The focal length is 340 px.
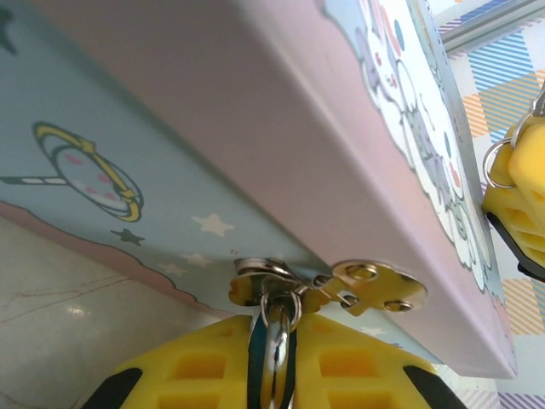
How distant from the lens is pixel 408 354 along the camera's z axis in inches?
2.63

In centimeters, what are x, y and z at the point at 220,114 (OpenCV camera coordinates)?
(-0.5, -1.0, 3.6)

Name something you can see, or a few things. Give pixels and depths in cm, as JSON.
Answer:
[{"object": "brass hasp", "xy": [375, 286], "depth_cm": 5.8}, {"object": "tiny dark padlock", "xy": [276, 361], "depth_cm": 6.7}, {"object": "pale blue rectangular cartoon-dog tin", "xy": [169, 111], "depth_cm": 3.7}]

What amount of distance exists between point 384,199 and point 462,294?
0.035m

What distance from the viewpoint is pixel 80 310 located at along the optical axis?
7.7 cm

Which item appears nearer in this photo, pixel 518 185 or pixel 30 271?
pixel 30 271

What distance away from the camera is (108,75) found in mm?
36

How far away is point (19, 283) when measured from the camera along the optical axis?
0.069 meters

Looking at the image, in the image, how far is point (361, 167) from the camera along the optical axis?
0.128 feet

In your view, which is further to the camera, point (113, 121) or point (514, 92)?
point (514, 92)

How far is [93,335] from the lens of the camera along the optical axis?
0.256 feet

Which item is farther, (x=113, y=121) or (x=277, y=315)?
(x=277, y=315)

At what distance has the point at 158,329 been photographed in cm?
9.1

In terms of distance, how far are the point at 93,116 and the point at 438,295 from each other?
6.2 cm

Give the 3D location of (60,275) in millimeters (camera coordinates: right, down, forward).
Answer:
(-47, 16, 75)

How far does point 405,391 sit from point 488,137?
70.7 centimetres

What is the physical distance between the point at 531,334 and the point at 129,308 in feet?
2.174

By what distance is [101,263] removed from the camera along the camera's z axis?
0.082 m
